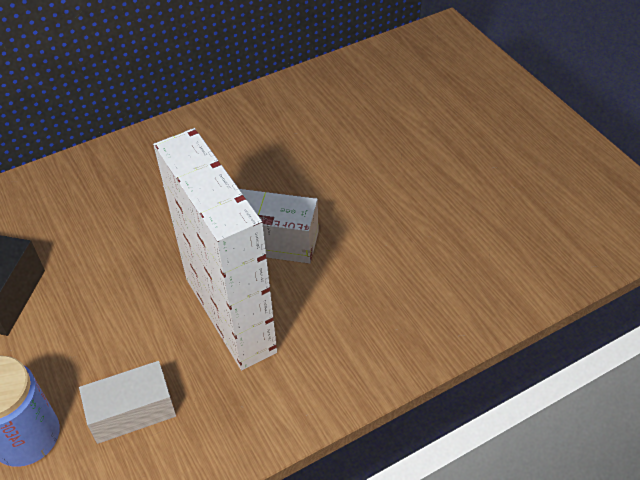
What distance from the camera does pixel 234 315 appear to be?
3.281 ft

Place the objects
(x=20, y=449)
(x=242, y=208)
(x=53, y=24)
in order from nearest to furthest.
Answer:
(x=242, y=208)
(x=20, y=449)
(x=53, y=24)

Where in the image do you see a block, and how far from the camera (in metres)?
(126, 402), 1.012 metres

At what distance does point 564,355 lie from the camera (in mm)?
2121

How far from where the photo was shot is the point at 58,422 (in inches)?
41.08

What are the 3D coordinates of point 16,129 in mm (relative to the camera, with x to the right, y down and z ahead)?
(-550, -200, 1455)

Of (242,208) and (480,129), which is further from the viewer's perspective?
(480,129)

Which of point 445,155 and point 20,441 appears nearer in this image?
point 20,441

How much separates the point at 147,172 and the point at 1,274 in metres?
0.319

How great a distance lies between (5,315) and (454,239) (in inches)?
26.26

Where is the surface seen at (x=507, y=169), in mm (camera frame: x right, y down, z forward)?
(312, -117, 1335)

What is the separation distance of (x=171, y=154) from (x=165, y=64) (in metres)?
0.605

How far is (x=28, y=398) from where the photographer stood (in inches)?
37.21

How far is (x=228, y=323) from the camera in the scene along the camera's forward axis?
103.6 cm

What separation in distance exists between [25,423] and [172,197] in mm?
324

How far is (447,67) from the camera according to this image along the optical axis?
1.511 m

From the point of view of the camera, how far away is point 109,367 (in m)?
1.106

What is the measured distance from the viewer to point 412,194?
130.3 centimetres
